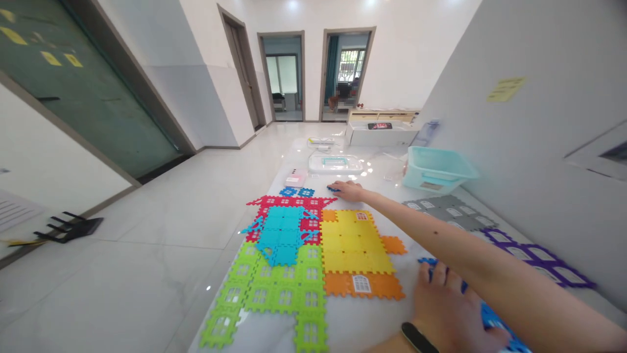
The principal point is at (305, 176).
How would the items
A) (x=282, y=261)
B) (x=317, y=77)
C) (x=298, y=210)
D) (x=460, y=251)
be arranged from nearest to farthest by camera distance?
(x=460, y=251)
(x=282, y=261)
(x=298, y=210)
(x=317, y=77)

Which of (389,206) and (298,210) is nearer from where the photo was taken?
(389,206)

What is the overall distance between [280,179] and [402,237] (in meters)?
0.456

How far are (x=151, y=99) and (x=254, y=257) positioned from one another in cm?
254.6

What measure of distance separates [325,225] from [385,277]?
176 millimetres

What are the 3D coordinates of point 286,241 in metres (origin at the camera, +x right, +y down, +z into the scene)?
(-0.046, 0.213, 0.372)

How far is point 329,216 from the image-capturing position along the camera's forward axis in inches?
17.24

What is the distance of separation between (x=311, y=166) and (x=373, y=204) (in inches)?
14.69

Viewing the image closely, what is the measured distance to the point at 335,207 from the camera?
1.550 feet

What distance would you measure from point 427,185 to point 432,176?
47 millimetres

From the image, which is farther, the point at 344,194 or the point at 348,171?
the point at 348,171

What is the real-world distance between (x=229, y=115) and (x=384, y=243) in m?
2.604

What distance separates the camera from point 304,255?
13.59 inches

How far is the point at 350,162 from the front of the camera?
0.722 m

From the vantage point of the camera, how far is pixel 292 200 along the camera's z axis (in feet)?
1.658

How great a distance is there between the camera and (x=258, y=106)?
131.44 inches

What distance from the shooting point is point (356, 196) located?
42.8 cm

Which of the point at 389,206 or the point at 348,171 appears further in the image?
the point at 348,171

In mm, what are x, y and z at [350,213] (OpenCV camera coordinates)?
(135, 146, 447)

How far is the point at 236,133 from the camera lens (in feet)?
7.957

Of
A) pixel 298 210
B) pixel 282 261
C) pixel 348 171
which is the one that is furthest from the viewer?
pixel 348 171

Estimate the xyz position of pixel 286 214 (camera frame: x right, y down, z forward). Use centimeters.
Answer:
(-5.6, 15.0, 45.0)

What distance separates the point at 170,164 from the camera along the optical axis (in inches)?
99.28
